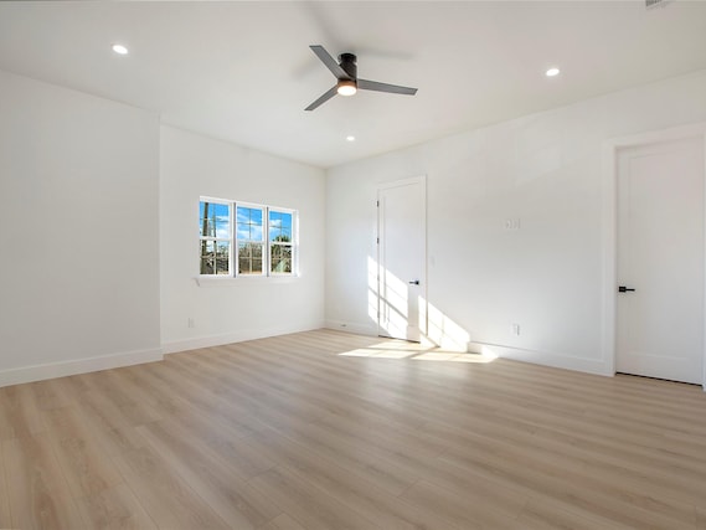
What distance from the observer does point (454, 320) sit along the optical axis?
16.1 feet

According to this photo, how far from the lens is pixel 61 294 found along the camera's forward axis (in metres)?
3.84

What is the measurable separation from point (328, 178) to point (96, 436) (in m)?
5.32

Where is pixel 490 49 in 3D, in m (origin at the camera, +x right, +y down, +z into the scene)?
(1.18, -1.84, 2.92)

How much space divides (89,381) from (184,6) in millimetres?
3515

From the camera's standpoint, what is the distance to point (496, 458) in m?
2.10

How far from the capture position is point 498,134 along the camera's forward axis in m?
4.46

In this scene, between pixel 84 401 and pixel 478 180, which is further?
pixel 478 180

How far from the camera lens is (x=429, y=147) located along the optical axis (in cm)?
520

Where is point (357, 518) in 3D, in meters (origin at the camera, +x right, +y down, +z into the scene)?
(0.03, 1.19, 1.64)

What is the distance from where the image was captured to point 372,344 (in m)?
5.31

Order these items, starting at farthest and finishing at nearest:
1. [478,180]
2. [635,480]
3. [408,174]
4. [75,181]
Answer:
[408,174]
[478,180]
[75,181]
[635,480]

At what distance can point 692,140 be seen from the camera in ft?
10.7

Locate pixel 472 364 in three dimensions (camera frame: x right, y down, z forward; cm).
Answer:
(144, 120, 416)

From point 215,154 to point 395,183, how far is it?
2.77 m

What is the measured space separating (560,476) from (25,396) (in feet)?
14.1

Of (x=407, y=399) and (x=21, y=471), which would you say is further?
(x=407, y=399)

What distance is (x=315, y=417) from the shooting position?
273cm

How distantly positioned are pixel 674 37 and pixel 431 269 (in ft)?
11.2

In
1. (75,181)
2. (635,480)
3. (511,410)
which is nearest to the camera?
(635,480)

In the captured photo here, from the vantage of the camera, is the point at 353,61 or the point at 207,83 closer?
the point at 353,61

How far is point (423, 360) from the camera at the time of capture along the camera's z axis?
4.36 meters

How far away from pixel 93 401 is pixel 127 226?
80.0 inches
